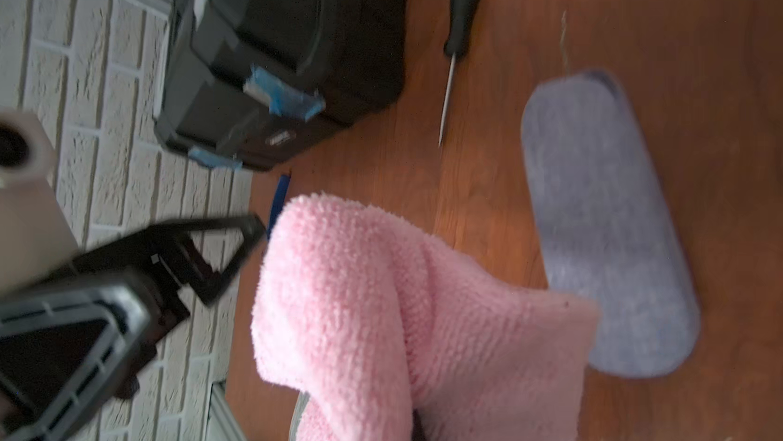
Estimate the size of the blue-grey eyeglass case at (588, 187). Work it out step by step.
Physical size ≈ 16.5 cm
Edge pixels: (551, 81), (654, 376)
Apparent size = √((654 - 551)² + (376 - 81)²) = 312 px
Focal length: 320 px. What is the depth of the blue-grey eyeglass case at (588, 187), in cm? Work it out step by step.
Depth = focal length · physical size / apparent size = 320 · 16.5 / 312 = 16.9 cm
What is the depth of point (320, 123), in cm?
39.4
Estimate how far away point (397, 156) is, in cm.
34.5
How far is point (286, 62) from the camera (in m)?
0.279
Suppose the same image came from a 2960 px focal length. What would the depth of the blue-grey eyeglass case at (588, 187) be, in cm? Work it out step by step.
Depth = focal length · physical size / apparent size = 2960 · 16.5 / 312 = 156.5 cm
